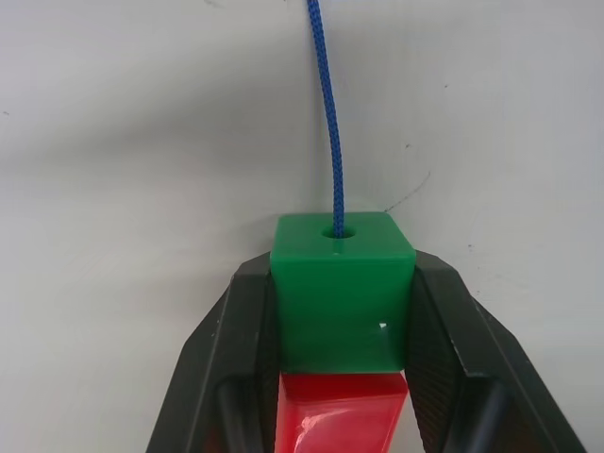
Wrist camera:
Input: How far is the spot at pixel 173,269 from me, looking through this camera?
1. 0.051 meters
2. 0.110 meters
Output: 2. 0.110 meters
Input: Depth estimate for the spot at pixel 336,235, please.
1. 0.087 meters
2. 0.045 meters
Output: 1. 0.087 meters
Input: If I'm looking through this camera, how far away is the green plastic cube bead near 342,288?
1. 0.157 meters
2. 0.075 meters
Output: 2. 0.075 meters
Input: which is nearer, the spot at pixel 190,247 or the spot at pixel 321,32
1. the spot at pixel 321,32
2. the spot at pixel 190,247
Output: 1. the spot at pixel 321,32
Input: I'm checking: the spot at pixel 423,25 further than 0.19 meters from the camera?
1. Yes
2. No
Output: 2. No
